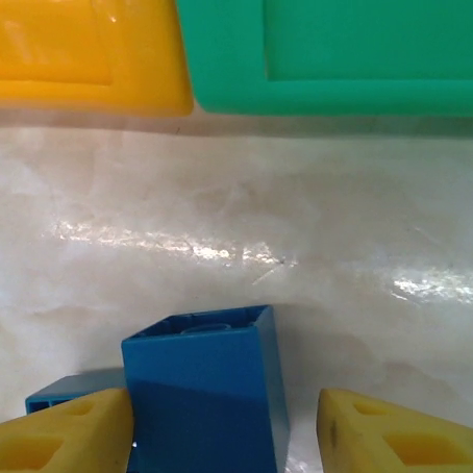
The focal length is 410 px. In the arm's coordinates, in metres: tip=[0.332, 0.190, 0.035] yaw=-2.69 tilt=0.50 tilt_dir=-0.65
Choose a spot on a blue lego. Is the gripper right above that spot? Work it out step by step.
Blue lego: pixel (203, 370)
Where the gripper would land: (225, 409)
Offset right in the picture ≈ -0.002 m
Offset up in the picture ≈ 0.011 m
Picture right, in the arm's axes = (cos(yaw), sin(yaw)) = (cos(-2.69), sin(-2.69)) = (-0.900, -0.436)
Picture up, in the arm's axes = (-sin(yaw), cos(yaw)) = (0.436, -0.900)
Move = offset right * picture right + offset up * picture up = -0.002 * (-0.900, -0.436) + 0.011 * (0.436, -0.900) = (0.007, -0.009) m
Goal = tip + move = (0.332, 0.190) + (0.007, -0.009) = (0.339, 0.181) m
Distance to move = sqrt(0.007^2 + (-0.009)^2) = 0.011 m
Lined up (within 0.02 m)? 0.011 < 0.02, so yes
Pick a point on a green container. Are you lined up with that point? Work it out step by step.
Green container: pixel (463, 57)
Where the gripper would land: (225, 409)
Offset right in the picture ≈ 0.045 m
Offset up in the picture ≈ 0.070 m
Picture right, in the arm's axes = (cos(yaw), sin(yaw)) = (cos(-2.69), sin(-2.69)) = (-0.900, -0.436)
Picture up, in the arm's axes = (-sin(yaw), cos(yaw)) = (0.436, -0.900)
Move = offset right * picture right + offset up * picture up = 0.045 * (-0.900, -0.436) + 0.070 * (0.436, -0.900) = (-0.010, -0.083) m
Goal = tip + move = (0.332, 0.190) + (-0.010, -0.083) = (0.322, 0.107) m
Distance to move = sqrt((-0.010)^2 + (-0.083)^2) = 0.084 m
Lined up (within 0.02 m)? 0.084 >= 0.02, so no
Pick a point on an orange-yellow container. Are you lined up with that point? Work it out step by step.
Orange-yellow container: pixel (84, 54)
Where the gripper would land: (225, 409)
Offset right in the picture ≈ -0.027 m
Offset up in the picture ≈ 0.077 m
Picture right, in the arm's axes = (cos(yaw), sin(yaw)) = (cos(-2.69), sin(-2.69)) = (-0.900, -0.436)
Picture up, in the arm's axes = (-sin(yaw), cos(yaw)) = (0.436, -0.900)
Move = offset right * picture right + offset up * picture up = -0.027 * (-0.900, -0.436) + 0.077 * (0.436, -0.900) = (0.058, -0.058) m
Goal = tip + move = (0.332, 0.190) + (0.058, -0.058) = (0.390, 0.132) m
Distance to move = sqrt(0.058^2 + (-0.058)^2) = 0.082 m
Lined up (within 0.02 m)? 0.082 >= 0.02, so no
